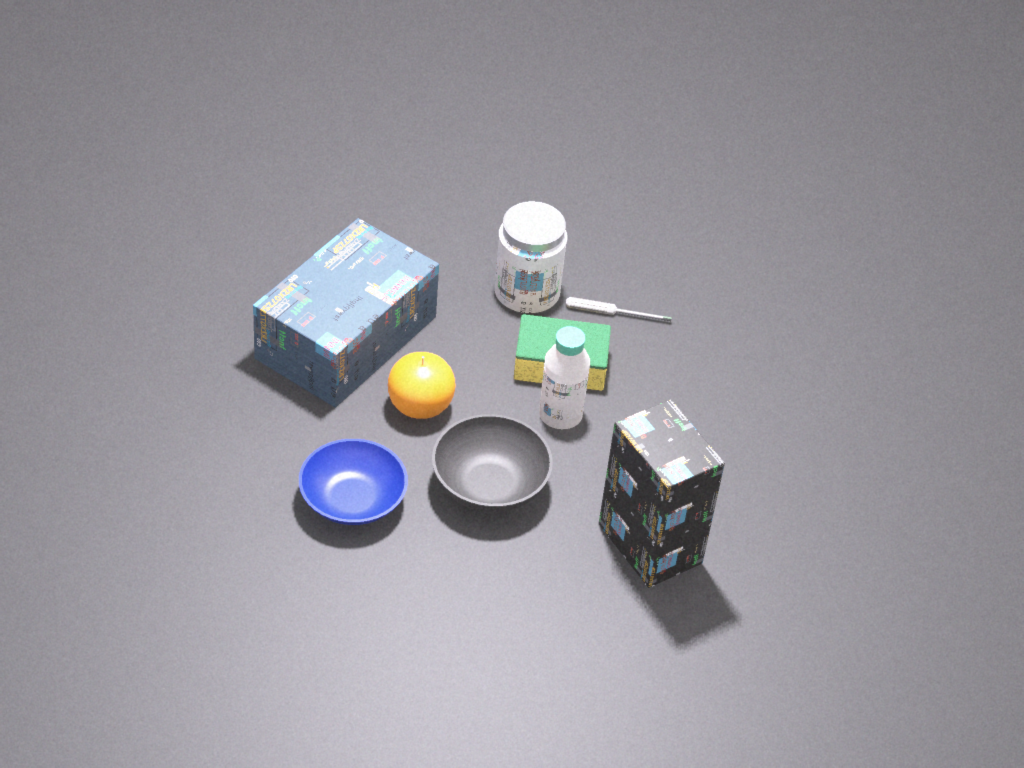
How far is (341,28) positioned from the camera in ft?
8.75

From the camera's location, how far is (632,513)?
2063 millimetres

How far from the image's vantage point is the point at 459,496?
6.902ft

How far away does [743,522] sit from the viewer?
2158 mm

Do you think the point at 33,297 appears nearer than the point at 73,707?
No

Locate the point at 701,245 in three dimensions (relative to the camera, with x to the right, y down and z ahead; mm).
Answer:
(222, -162, 2438)

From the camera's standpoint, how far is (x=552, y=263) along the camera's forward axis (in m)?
2.29

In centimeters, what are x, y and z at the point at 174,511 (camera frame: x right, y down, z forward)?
(-34.3, 12.9, 211.6)

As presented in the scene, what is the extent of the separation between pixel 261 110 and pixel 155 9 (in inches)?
9.46

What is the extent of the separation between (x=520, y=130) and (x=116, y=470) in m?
0.71

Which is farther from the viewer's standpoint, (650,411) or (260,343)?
(260,343)

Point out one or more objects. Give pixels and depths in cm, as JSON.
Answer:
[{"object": "screwdriver", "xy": [606, 308], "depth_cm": 234.2}, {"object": "bowl", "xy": [353, 481], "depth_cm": 215.4}]

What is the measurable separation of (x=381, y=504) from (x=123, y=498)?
262 millimetres

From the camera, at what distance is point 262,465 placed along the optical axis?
2165 mm

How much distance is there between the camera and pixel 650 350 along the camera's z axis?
231.7cm

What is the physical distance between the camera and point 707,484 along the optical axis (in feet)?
6.60

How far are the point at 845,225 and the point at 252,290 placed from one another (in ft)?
2.32

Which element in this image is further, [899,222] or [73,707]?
[899,222]
